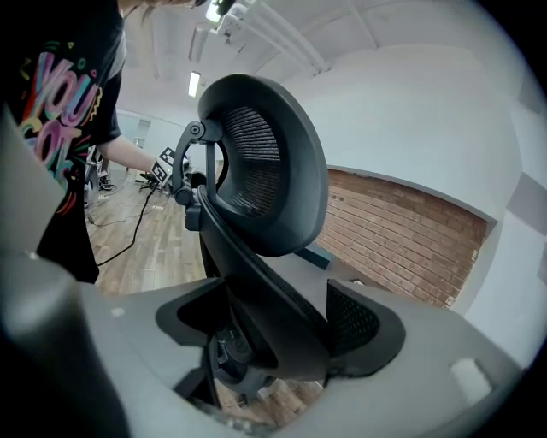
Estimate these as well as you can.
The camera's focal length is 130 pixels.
Depth-wise, pixel column 169, row 240 exceeds pixel column 311, row 105 by twenty-eight centimetres.
Pixel column 321, row 262 is at a depth of sixty-eight centimetres.
In this image, the depth of pixel column 390, row 269 is roughly sixty-four centimetres.
The depth of pixel column 344, row 157 is ninety centimetres.
The depth of pixel column 316, row 284 is fifty-six centimetres.
The distance from the camera to pixel column 332, row 104 comes out to ninety-seven centimetres.
